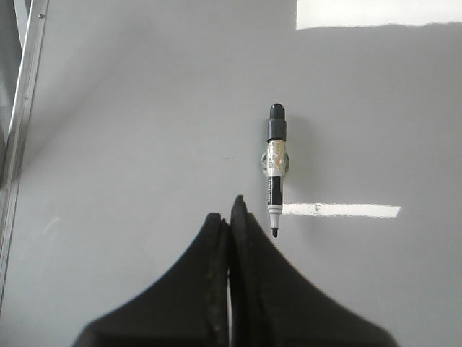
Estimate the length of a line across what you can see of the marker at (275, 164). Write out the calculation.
Physical span ≈ 13.6 cm
Opposite edges: (275, 104), (275, 236)
Span in the image = 236 - 104 = 132 px
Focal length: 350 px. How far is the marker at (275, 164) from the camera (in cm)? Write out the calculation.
Depth = focal length · physical span / span in the image = 350 · 13.6 / 132 = 36.1 cm
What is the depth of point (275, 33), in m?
0.41
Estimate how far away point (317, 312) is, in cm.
6.5
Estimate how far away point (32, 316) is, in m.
0.36
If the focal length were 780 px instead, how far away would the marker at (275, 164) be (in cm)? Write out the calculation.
Depth = focal length · physical span / span in the image = 780 · 13.6 / 132 = 80.4 cm
